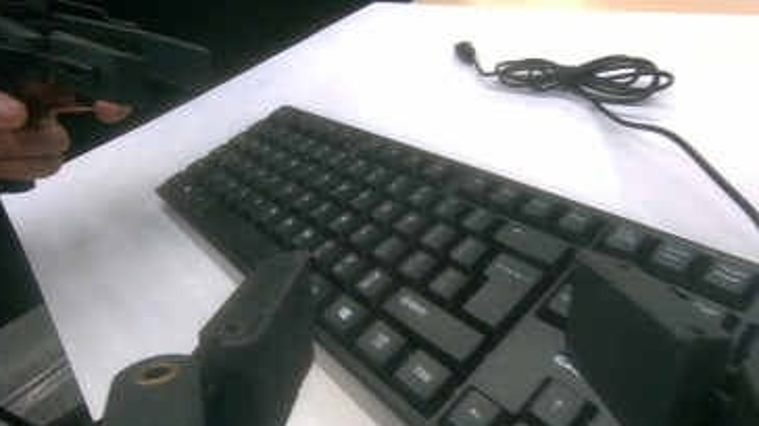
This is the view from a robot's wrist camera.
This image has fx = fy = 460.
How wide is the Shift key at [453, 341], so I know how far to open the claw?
Looks like 0.015 m.
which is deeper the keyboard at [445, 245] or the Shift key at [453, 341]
I'd go with the keyboard.
